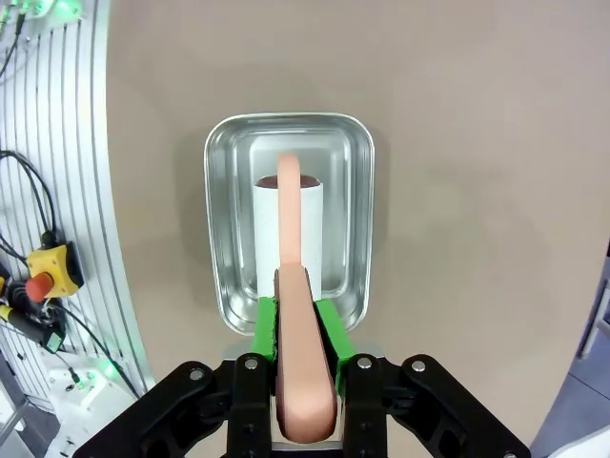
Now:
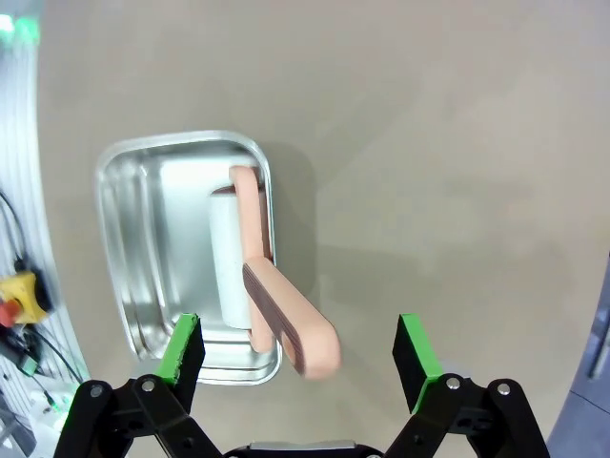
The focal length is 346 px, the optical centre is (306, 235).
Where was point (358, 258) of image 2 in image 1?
[422, 225]
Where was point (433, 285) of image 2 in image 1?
[477, 250]
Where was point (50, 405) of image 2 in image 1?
[75, 382]
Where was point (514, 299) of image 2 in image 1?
[537, 265]
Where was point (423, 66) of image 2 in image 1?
[480, 69]
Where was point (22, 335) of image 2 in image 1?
[46, 310]
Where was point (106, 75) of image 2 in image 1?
[192, 46]
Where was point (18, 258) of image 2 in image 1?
[47, 230]
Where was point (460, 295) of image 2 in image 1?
[498, 260]
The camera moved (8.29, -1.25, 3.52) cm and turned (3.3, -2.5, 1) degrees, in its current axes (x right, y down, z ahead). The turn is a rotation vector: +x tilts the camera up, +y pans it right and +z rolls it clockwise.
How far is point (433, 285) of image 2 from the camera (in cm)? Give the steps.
Same point in image 1: (477, 250)
Lens distortion: too large to triangulate
Depth by eye ≈ 28.6 cm
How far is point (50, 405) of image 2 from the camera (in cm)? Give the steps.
Same point in image 1: (75, 382)
Lens distortion: too large to triangulate
Depth by eye ≈ 47.8 cm
